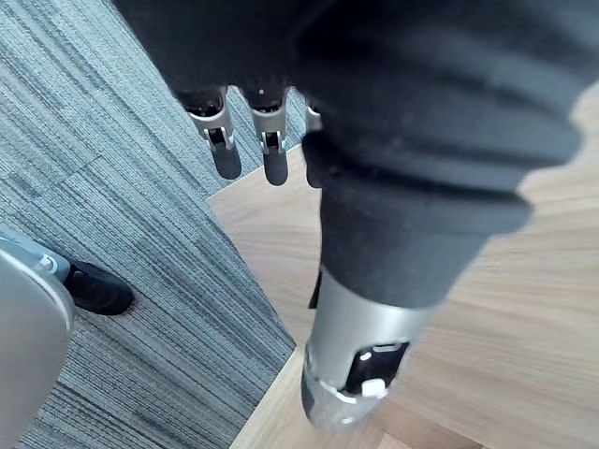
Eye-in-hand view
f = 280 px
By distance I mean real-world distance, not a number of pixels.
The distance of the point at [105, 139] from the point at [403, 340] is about 621 mm.
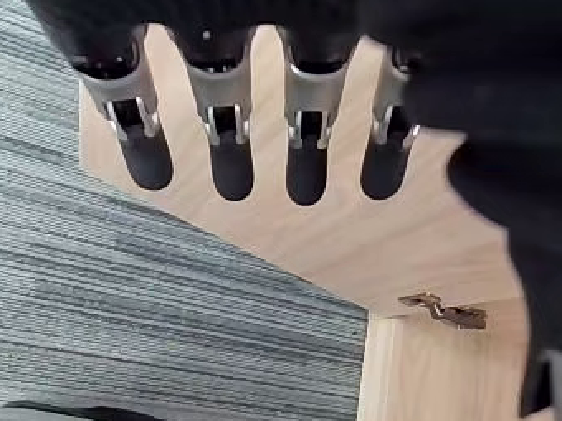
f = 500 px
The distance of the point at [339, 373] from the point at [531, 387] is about 646 mm.
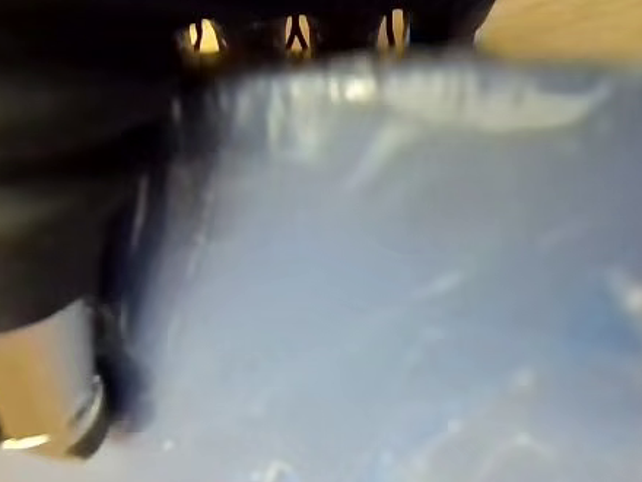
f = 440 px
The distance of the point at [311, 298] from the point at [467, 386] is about 38 mm.
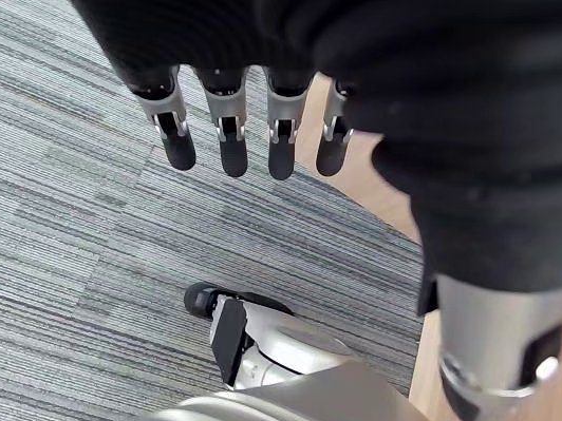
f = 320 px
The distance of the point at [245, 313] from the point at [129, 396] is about 323 mm.
